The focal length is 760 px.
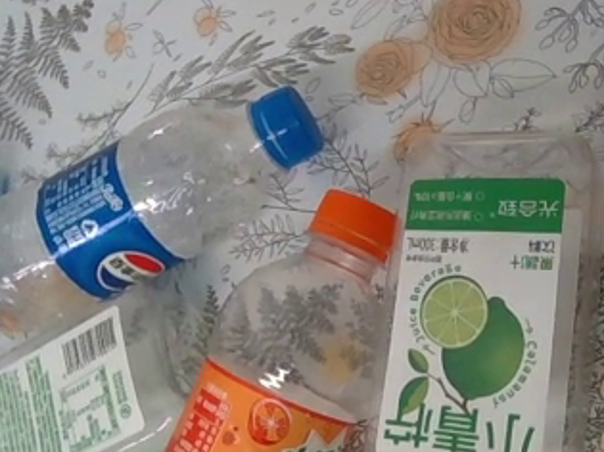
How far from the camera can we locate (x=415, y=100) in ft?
1.02

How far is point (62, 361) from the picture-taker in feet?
1.01

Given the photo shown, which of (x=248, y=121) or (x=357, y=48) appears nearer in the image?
(x=248, y=121)

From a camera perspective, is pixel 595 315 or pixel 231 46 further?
pixel 231 46

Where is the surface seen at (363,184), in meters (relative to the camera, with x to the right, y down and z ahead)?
(0.026, -0.017, 0.313)

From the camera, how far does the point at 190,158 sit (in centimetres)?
29.6

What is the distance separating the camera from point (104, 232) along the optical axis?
0.30 metres

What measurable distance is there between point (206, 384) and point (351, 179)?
11.0 cm

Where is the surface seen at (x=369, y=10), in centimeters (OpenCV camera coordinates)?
(3.0, -9.5, 33.7)

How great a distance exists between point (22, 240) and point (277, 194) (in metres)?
0.10

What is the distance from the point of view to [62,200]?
31.0 centimetres

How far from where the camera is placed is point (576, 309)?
0.23 m

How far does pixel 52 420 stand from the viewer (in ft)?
0.99

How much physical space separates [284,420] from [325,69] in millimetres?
165

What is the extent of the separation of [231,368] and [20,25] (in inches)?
11.55

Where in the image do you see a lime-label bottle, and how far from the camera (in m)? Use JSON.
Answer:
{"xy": [484, 366], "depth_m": 0.226}

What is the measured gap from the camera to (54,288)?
316 mm

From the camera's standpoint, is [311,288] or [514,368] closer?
[514,368]
